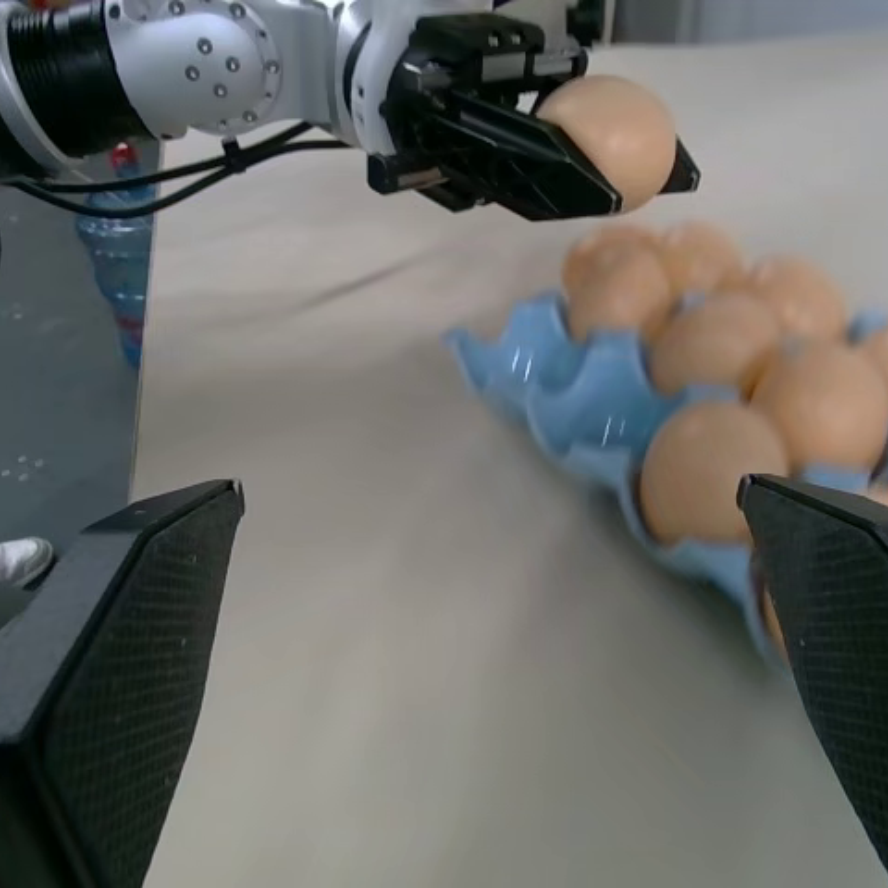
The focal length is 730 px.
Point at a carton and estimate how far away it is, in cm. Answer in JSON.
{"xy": [541, 361], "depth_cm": 28.4}
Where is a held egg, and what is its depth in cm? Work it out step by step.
Location: (611, 130)
Opposite edges: (575, 82), (665, 180)
Size in the image = √((665 - 575)² + (180 - 82)²) = 133 px
Physical size ≈ 4.4 cm
Distance = focal length · physical size / size in the image = 730 · 4.4 / 133 = 24.2 cm
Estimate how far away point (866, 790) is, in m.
0.07
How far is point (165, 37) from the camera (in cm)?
26.5
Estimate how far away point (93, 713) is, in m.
0.06
